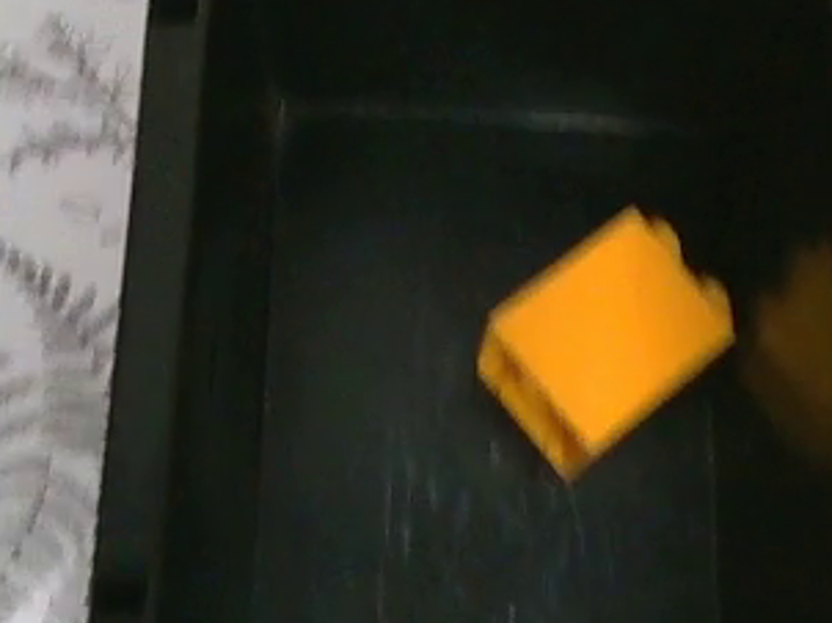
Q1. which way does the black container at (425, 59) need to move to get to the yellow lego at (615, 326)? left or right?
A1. Right.

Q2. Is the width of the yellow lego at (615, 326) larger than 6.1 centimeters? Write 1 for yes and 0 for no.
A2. 0

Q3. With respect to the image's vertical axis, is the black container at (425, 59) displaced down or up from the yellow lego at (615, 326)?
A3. Up.

